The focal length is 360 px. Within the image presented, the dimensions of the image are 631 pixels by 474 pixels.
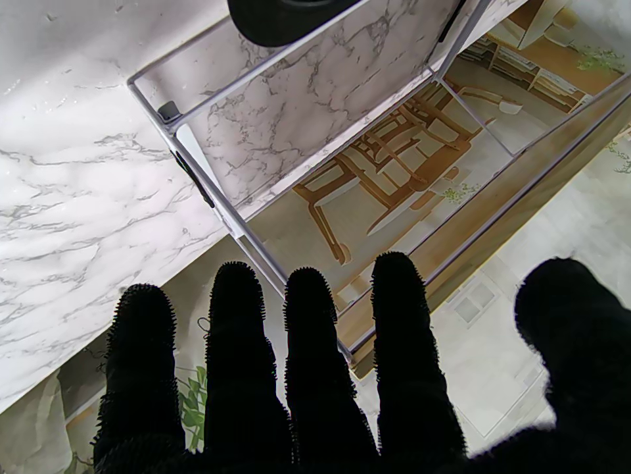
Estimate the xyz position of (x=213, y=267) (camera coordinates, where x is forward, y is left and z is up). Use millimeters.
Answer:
(716, 200, -60)

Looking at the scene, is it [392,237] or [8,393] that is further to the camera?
[392,237]

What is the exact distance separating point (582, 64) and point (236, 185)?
1.045m

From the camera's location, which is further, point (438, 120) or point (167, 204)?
point (438, 120)

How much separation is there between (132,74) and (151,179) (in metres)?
0.099

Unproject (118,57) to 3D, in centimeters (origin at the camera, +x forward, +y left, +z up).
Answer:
(16.9, 9.0, 8.2)

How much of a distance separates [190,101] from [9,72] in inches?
3.79

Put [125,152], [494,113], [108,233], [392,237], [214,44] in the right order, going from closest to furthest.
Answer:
[214,44] → [125,152] → [108,233] → [392,237] → [494,113]

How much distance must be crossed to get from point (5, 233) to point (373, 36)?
31.0cm

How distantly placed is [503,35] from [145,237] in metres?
1.060

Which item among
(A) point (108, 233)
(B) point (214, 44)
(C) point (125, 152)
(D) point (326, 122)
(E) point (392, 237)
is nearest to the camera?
(B) point (214, 44)

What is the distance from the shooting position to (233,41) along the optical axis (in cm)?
21.0

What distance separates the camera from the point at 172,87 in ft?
0.683

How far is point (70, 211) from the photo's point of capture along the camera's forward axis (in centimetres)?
23.4

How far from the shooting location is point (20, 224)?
0.213 metres

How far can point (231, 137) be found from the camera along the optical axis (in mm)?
298

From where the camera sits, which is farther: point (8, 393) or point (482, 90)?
point (482, 90)

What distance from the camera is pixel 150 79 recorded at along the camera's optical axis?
7.55 inches

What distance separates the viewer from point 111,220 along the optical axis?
0.276 m

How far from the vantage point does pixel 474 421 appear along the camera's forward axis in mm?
603

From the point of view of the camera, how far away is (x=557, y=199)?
2.475 ft

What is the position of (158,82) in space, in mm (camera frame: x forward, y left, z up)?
(198, 84, 83)

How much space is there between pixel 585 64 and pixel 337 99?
0.943 m
